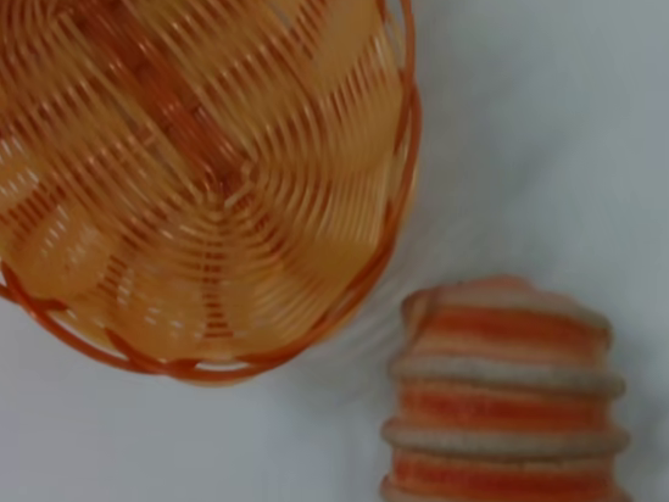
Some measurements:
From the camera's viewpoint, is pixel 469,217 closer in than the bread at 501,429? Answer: no
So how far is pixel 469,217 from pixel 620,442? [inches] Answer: 2.9
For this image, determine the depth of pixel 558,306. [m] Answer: 0.184
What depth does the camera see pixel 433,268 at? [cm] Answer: 21.5
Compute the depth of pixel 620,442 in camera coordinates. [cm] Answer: 18.1
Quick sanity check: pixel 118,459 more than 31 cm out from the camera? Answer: no
